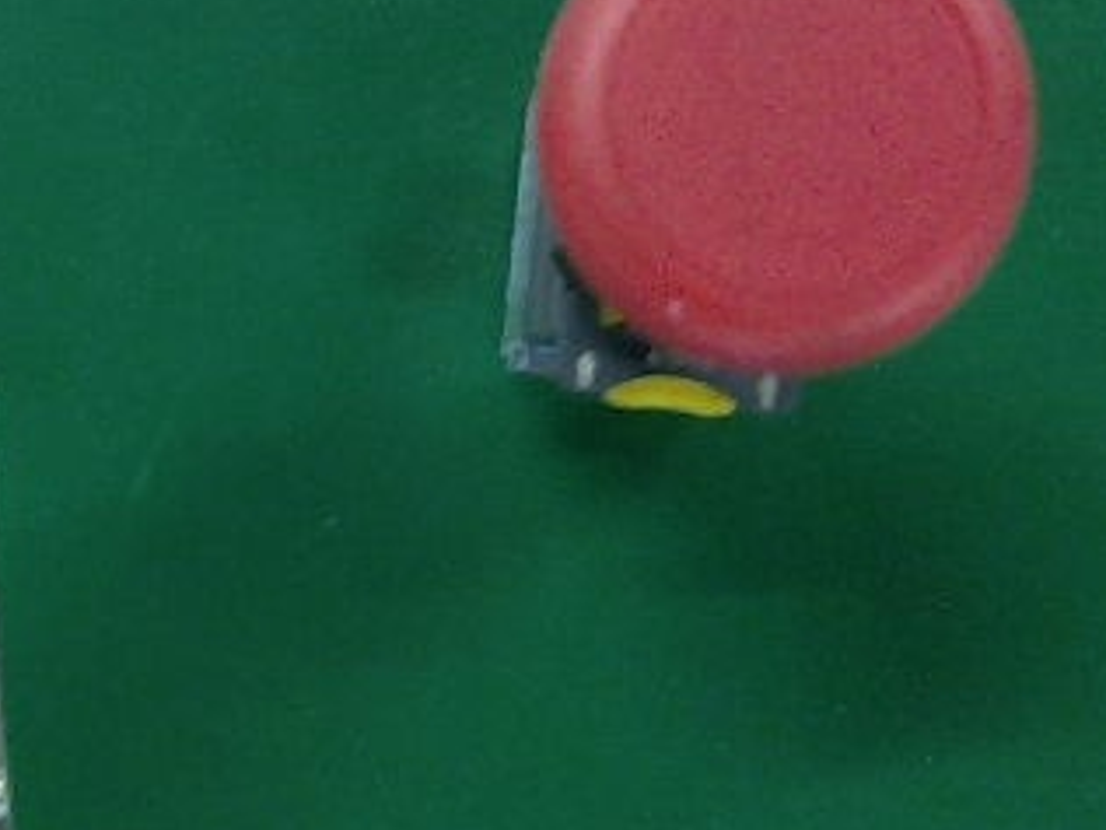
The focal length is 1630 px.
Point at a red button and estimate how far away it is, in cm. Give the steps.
Pixel: (785, 71)
Endpoints: (537, 124), (1034, 124)
Size in pixels = 1034 − 537 = 497 px
True size ≈ 4.1 cm
Depth = focal length × true size ÷ size in pixels = 1630 × 4.1 ÷ 497 = 13.4 cm
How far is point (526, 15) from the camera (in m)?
0.195
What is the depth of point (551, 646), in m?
0.195
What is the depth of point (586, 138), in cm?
13.3
